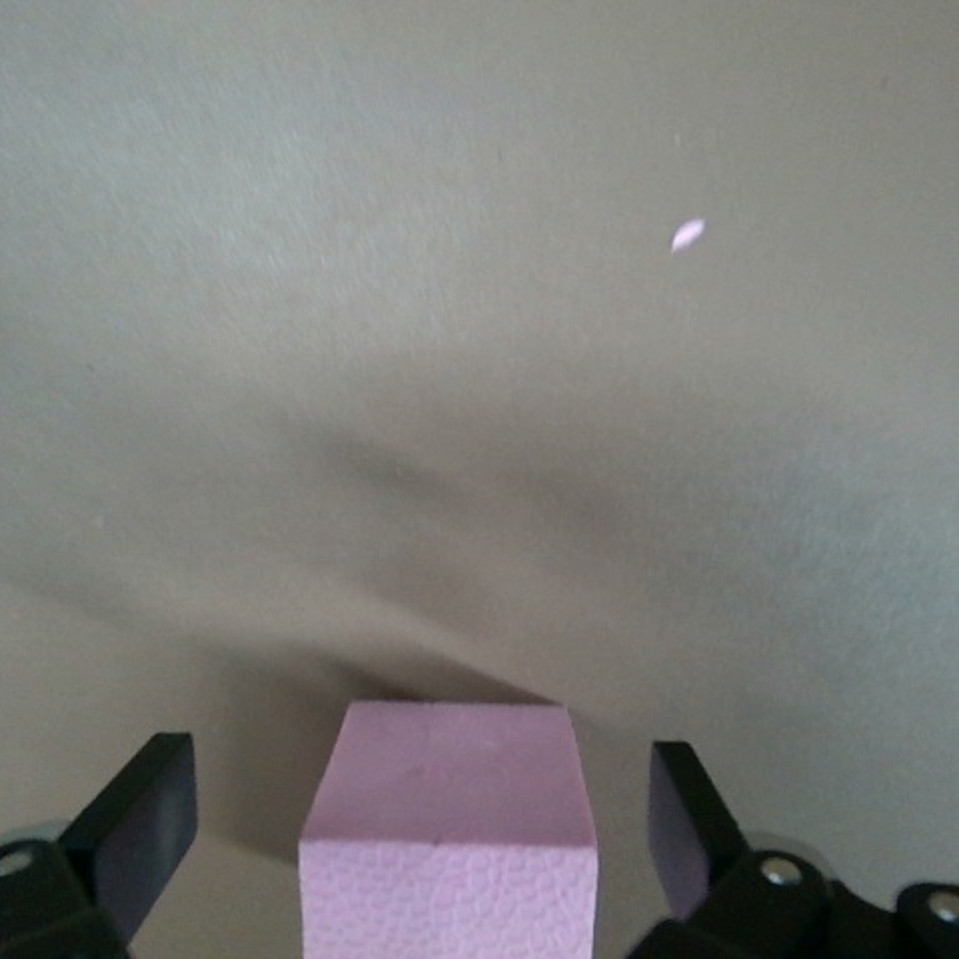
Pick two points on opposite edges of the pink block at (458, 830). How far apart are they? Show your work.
Physical span ≈ 5.9 cm
Opposite edges: (304, 830), (592, 830)
Apparent span = 592 - 304 = 288 px
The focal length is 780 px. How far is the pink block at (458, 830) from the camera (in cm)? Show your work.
Distance from the camera = focal length * physical span / apparent span = 780 * 5.9 / 288 = 16.0 cm
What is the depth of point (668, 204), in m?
0.189
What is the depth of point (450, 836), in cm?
15.8
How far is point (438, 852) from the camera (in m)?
0.154
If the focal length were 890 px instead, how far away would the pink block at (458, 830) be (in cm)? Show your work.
Distance from the camera = focal length * physical span / apparent span = 890 * 5.9 / 288 = 18.2 cm
